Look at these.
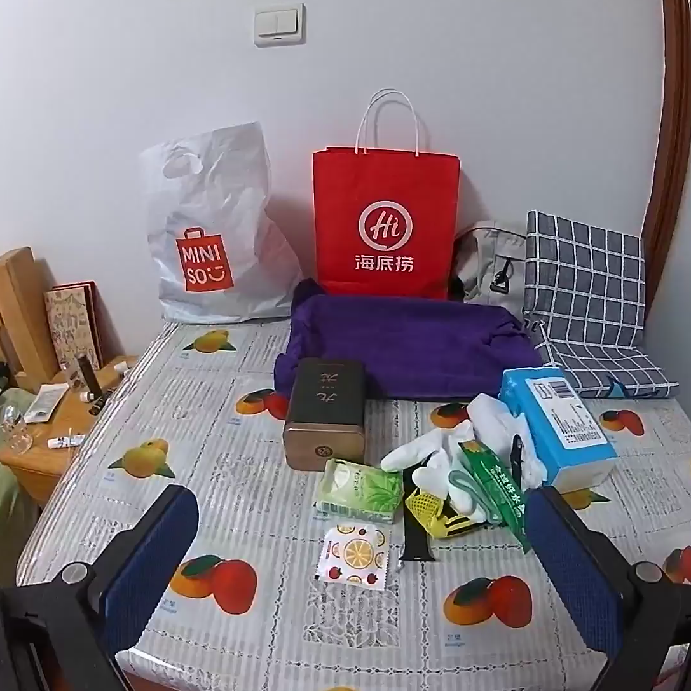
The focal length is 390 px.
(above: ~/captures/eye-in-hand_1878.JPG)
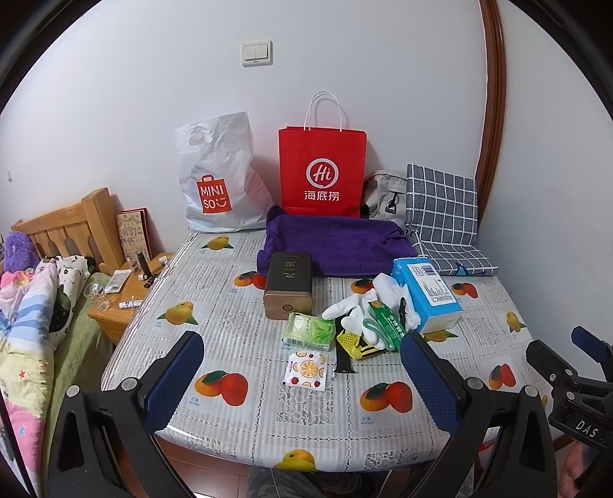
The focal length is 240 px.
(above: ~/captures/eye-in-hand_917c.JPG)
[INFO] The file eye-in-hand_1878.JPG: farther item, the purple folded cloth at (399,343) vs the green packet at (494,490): the purple folded cloth
